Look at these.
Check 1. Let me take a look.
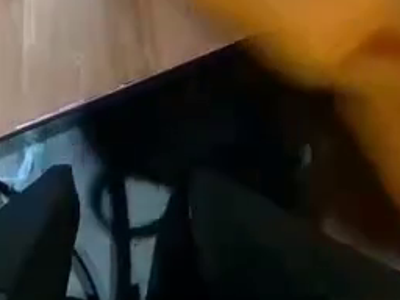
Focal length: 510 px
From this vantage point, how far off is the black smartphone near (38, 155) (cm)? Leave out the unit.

11.6

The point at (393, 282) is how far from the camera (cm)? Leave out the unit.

6.9

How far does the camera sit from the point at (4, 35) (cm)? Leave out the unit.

12.7

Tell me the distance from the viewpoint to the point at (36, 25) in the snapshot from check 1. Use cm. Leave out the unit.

13.1

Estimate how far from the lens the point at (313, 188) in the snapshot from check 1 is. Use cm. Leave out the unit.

12.9

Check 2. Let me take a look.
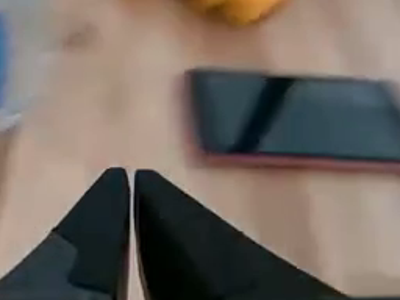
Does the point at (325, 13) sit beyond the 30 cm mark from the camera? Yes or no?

Yes.

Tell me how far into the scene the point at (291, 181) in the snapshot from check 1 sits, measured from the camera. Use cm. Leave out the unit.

12.9

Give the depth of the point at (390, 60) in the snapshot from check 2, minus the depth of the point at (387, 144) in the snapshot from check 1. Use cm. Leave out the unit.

29.1

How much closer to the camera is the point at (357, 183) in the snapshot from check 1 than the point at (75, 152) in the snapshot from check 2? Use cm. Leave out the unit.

16.4

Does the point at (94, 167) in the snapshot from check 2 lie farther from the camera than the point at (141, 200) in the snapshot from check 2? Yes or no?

Yes.

